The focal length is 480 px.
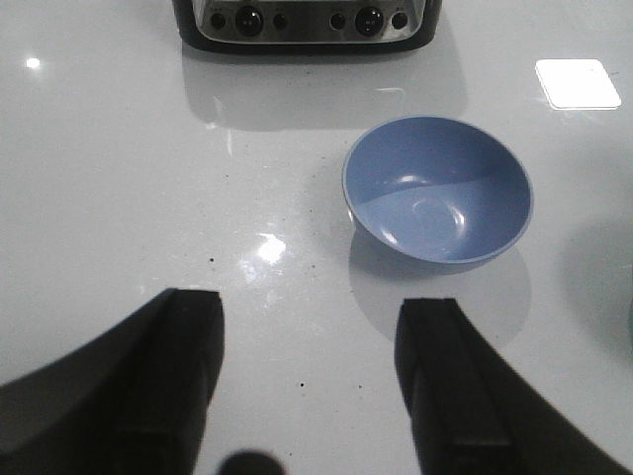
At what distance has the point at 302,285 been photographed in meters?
0.359

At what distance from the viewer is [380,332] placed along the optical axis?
0.340m

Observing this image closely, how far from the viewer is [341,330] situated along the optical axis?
1.117ft

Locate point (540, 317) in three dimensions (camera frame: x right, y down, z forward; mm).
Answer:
(159, 72, 349)

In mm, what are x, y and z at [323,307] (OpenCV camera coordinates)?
(5, 66, 350)

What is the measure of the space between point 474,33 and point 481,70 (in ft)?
0.212

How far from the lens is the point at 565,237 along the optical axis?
0.389 metres

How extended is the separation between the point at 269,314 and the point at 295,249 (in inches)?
2.21

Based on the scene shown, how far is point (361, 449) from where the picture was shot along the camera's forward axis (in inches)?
11.68

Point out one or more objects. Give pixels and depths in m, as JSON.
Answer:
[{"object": "blue bowl", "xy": [435, 194], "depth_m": 0.403}]

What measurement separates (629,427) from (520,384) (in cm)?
29.4

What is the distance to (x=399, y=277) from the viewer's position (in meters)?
0.366

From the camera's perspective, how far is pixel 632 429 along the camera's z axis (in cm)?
30.5

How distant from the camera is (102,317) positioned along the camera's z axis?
1.126 feet

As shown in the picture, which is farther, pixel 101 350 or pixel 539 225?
pixel 539 225

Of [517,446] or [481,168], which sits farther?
[481,168]

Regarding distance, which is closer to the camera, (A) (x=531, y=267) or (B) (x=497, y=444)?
(B) (x=497, y=444)

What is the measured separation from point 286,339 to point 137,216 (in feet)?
0.527
